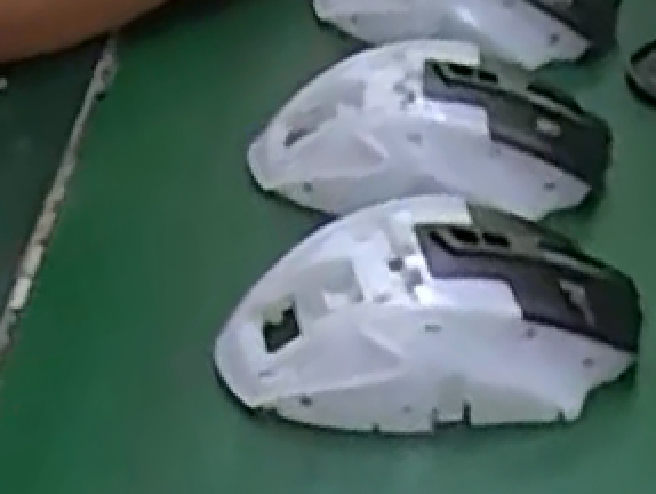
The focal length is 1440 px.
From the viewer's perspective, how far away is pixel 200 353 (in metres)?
0.393

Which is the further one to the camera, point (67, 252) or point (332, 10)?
point (332, 10)

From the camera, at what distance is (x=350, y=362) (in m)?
0.375

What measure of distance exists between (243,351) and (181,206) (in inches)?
2.78

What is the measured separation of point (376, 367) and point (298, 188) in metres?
0.100

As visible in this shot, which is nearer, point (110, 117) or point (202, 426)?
point (202, 426)

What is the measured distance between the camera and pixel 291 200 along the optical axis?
0.460 metres

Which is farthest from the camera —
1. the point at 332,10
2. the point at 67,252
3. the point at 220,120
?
the point at 332,10

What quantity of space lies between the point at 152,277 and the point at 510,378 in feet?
0.363

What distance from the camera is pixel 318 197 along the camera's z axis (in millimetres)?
460

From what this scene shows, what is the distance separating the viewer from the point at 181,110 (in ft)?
1.654

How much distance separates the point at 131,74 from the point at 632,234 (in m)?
0.192

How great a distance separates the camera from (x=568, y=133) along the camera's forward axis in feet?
1.541

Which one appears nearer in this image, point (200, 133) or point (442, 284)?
point (442, 284)

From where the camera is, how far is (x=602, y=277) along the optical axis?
0.405 metres

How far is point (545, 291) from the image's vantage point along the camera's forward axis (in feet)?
1.288

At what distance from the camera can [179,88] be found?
51.9 centimetres

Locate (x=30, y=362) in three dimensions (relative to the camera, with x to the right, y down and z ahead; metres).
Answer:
(-0.085, 0.033, 0.408)

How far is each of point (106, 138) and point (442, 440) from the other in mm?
180

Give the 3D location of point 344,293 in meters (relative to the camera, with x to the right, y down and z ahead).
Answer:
(0.004, 0.013, 0.389)

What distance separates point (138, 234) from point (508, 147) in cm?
11.8

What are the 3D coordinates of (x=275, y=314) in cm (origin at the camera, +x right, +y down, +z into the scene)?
(-1.5, 1.9, 40.8)

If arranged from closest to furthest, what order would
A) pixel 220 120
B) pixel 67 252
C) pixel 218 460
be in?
pixel 218 460 → pixel 67 252 → pixel 220 120
